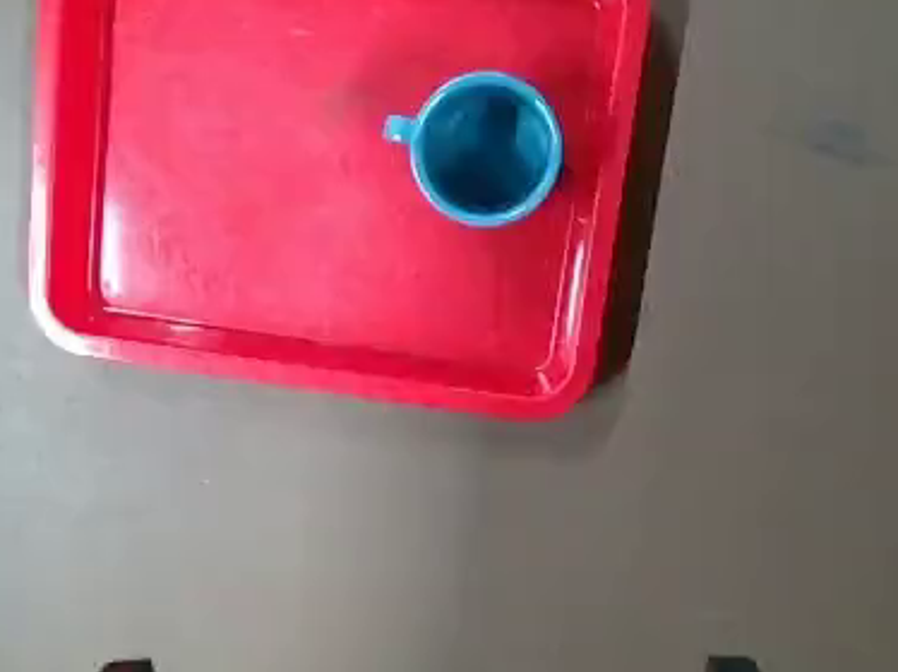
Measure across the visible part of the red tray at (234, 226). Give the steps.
Actual span ≈ 33.1 cm
Edge pixels: (35, 109), (621, 185)
Span in the image = √((621 - 35)² + (185 - 109)²) = 591 px
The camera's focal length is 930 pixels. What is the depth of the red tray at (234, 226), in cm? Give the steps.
Depth = focal length · actual span / span in the image = 930 · 33.1 / 591 = 52.1 cm
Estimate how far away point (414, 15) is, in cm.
52.5
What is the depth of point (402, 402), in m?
0.54
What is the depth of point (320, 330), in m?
0.56
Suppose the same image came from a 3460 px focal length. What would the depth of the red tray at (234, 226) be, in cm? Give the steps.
Depth = focal length · actual span / span in the image = 3460 · 33.1 / 591 = 193.8 cm
